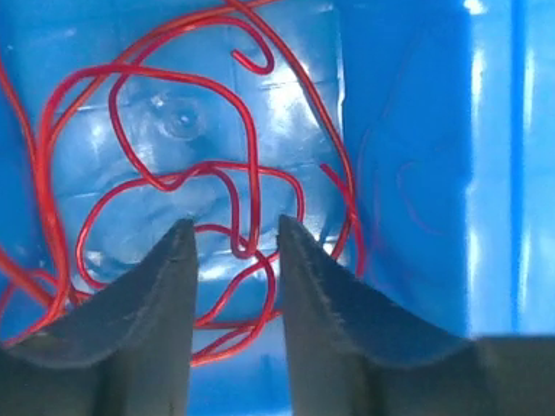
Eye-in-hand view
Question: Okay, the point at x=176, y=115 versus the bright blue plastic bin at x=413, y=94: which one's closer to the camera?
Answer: the bright blue plastic bin at x=413, y=94

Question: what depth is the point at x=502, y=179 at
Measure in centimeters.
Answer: ~12.3 cm

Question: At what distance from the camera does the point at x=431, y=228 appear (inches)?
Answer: ~5.8 in

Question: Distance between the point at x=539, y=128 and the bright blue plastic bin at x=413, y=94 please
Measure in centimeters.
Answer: ~3.4 cm

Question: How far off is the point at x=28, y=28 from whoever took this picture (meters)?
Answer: ~0.198 m

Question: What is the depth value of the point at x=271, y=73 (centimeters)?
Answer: ~21.5 cm

